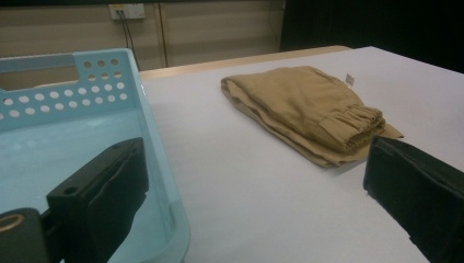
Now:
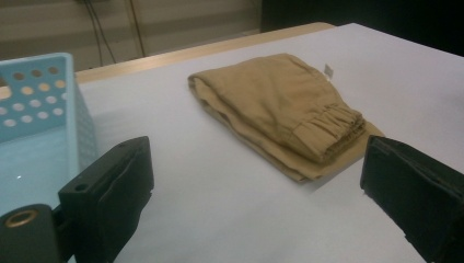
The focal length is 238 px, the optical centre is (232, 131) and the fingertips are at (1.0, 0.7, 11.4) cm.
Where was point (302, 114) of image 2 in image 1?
[326, 112]
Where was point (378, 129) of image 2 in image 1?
[397, 130]
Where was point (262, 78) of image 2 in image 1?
[289, 82]
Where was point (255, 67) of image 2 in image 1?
[282, 74]
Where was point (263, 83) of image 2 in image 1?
[290, 86]
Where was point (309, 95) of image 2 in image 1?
[331, 99]
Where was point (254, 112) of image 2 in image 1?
[282, 108]
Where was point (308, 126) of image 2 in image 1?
[332, 120]
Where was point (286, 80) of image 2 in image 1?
[310, 87]
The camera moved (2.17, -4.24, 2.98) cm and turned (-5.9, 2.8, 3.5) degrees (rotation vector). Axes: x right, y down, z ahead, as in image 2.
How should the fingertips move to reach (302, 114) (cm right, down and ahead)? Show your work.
Same point in image 1: (326, 112)
Lens distortion: small
Without the rotation = (326, 112) rotated by (5.9, -2.8, -3.5) degrees = (312, 82)
Shift in y = 82 - 114 = -32 px
Pixels from centre = 82 - 131 = -49 px
Depth = (focal length × move down - pixels from centre × move ahead) / shift = (238 × (-4.24) - (-49) × 2.98) / (-32) = (-1009.12 - (-146.02)) / (-32) = -863.1 / (-32) = 27.0 cm
Right of the camera = (x - centre x) × depth / focal length = (302 - 232) × 27.0 / 238 = 7.9 cm
Down from the camera = (y - centre y) × depth / focal length = (114 - 131) × 27.0 / 238 = -1.9 cm
Offset = (right, down, depth) - fingertips = (7.9, -1.9, 27.0) - (1.0, 0.7, 11.4) = (6.9, -2.6, 15.6) cm
Between the fingers? no
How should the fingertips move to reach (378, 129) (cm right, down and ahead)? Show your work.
Same point in image 1: (397, 130)
Lens distortion: small
Without the rotation = (397, 130) rotated by (5.9, -2.8, -3.5) degrees = (380, 96)
Shift in y = 96 - 129 = -33 px
Pixels from centre = 96 - 131 = -35 px
Depth = (focal length × move down - pixels from centre × move ahead) / shift = (238 × (-4.24) - (-35) × 2.98) / (-33) = (-1009.12 - (-104.3)) / (-33) = -904.82 / (-33) = 27.4 cm
Right of the camera = (x - centre x) × depth / focal length = (378 - 232) × 27.4 / 238 = 16.8 cm
Down from the camera = (y - centre y) × depth / focal length = (129 - 131) × 27.4 / 238 = -0.2 cm
Offset = (right, down, depth) - fingertips = (16.8, -0.2, 27.4) - (1.0, 0.7, 11.4) = (15.8, -0.9, 16.0) cm
Between the fingers? no
